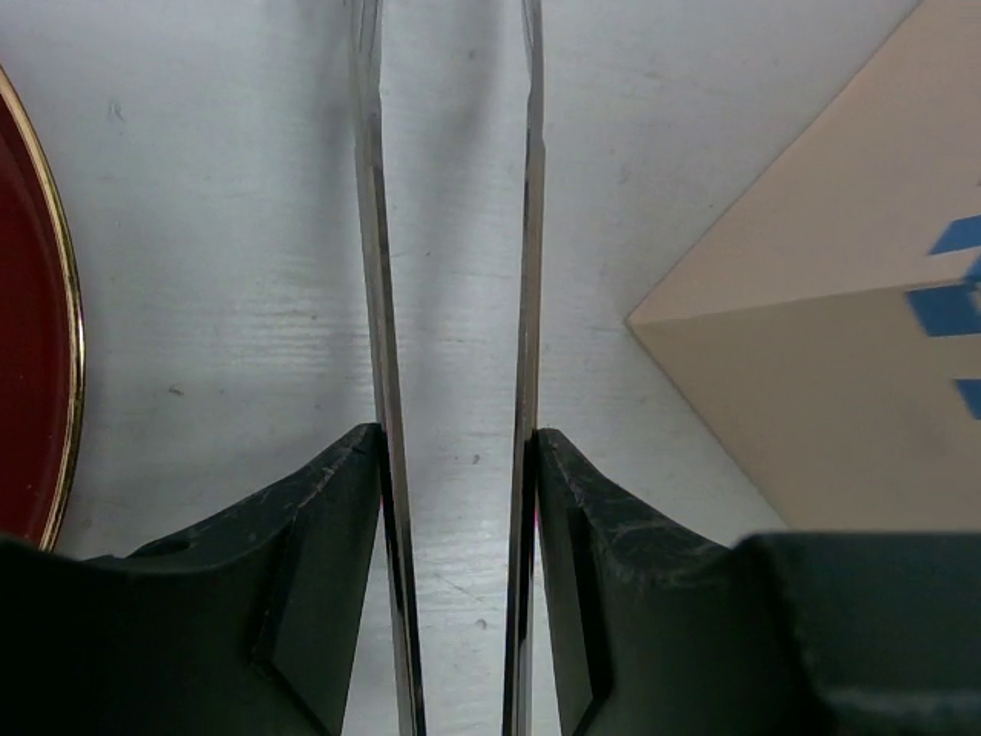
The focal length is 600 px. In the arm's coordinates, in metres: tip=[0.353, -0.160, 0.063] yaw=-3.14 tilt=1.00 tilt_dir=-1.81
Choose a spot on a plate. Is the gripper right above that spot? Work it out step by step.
Plate: pixel (42, 344)
Where the gripper would land: (412, 436)
Offset right in the picture ≈ -0.100 m
Offset up in the picture ≈ 0.024 m
Picture right, in the arm's axes = (cos(yaw), sin(yaw)) = (cos(-3.14), sin(-3.14)) = (-1.000, -0.002)
Picture up, in the arm's axes = (-sin(yaw), cos(yaw)) = (0.002, -1.000)
Move = offset right · picture right + offset up · picture up = -0.100 · (-1.000, -0.002) + 0.024 · (0.002, -1.000) = (0.100, -0.024) m
Target = tip + move = (0.353, -0.160) + (0.100, -0.024) = (0.453, -0.184) m
Distance to move = √(0.100² + (-0.024)²) = 0.103 m
Lined up (within 0.02 m)? 0.103 ≥ 0.02, so no
